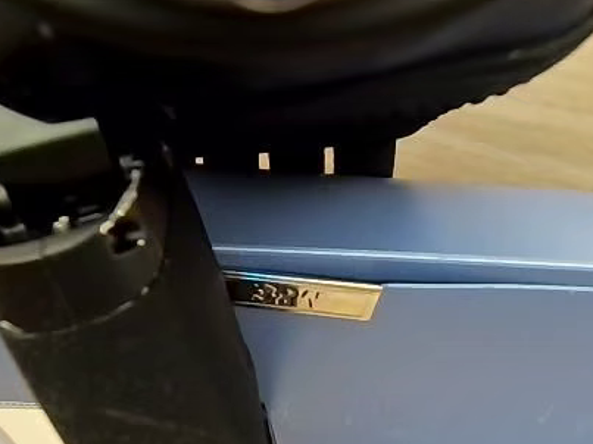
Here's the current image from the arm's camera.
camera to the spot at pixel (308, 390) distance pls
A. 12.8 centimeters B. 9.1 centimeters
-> B
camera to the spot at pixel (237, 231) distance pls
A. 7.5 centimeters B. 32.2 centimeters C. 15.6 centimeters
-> A
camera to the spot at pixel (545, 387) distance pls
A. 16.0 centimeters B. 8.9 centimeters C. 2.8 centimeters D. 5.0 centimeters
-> B
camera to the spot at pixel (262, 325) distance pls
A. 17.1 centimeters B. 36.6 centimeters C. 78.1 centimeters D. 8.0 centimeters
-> D
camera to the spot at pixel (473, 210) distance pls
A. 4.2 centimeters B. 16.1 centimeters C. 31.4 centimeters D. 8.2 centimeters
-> D
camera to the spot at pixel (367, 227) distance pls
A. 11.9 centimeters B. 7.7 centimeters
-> B
